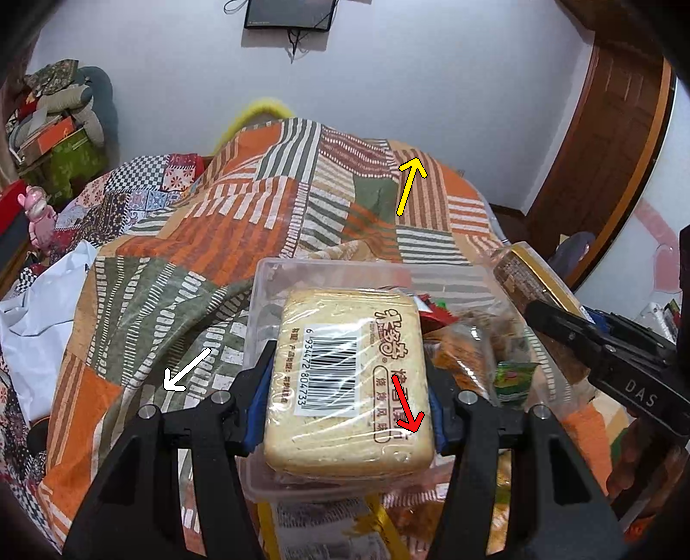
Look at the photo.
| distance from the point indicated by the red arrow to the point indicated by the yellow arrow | 660 millimetres. |
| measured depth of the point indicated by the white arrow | 164 millimetres. |
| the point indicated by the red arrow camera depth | 72 millimetres. |
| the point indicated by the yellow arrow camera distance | 610 millimetres. |
